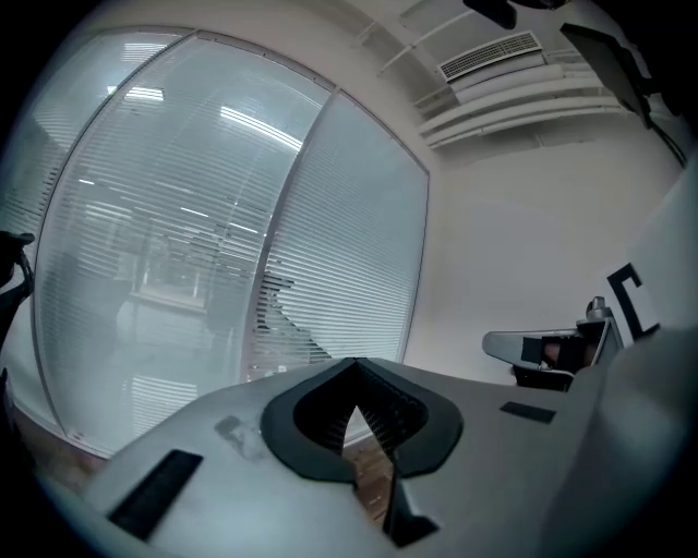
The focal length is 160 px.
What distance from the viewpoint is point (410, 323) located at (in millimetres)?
1216

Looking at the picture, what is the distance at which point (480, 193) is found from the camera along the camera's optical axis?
1242mm

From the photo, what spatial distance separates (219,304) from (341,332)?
1.916 ft

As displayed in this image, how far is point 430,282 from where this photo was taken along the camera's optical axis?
1.362m

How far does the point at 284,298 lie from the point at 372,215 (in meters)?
0.679

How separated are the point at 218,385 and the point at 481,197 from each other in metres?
2.273

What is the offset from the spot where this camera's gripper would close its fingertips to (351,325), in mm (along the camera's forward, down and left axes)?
(773, 202, 6)

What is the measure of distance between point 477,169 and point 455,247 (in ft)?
3.063

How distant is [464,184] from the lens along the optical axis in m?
1.373

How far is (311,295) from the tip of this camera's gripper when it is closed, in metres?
0.659

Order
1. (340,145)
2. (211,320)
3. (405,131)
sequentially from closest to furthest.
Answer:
(211,320), (340,145), (405,131)

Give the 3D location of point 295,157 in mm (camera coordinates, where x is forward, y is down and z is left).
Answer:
(651, -573, 265)

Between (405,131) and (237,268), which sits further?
(405,131)

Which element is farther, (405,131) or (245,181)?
(405,131)

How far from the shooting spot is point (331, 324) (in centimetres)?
80.7

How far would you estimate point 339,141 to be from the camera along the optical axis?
78.4 cm

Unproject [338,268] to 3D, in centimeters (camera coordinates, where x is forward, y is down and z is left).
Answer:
(82.3, -5.2, 6.4)

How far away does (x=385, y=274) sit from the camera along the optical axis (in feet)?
3.365

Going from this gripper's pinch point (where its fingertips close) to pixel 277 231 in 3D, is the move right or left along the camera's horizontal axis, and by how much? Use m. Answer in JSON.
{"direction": "left", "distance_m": 0.316}

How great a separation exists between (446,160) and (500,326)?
1866 millimetres

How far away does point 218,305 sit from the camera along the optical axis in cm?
51.7

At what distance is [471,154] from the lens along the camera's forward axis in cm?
132.7

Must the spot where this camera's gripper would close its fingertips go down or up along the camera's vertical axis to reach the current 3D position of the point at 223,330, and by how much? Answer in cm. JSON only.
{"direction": "down", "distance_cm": 14.7}

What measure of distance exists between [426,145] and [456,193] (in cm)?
59.5

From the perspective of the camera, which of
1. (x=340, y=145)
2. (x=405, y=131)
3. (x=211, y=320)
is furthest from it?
(x=405, y=131)

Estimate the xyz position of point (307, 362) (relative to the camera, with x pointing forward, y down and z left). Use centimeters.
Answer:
(73.0, 40.3, 21.4)
